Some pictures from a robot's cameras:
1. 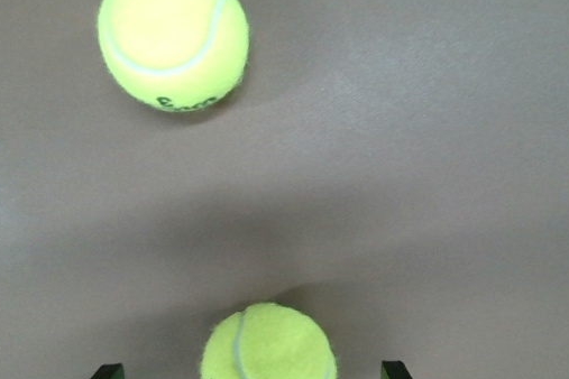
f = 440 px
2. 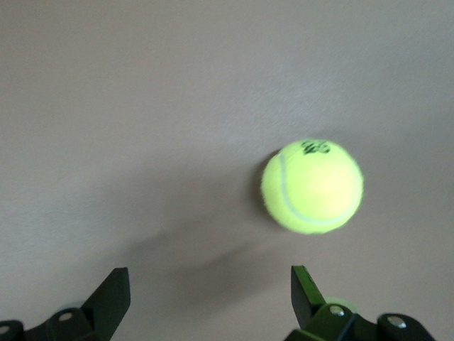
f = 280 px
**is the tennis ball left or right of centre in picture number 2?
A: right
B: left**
A

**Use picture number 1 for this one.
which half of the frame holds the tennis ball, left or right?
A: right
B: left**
B

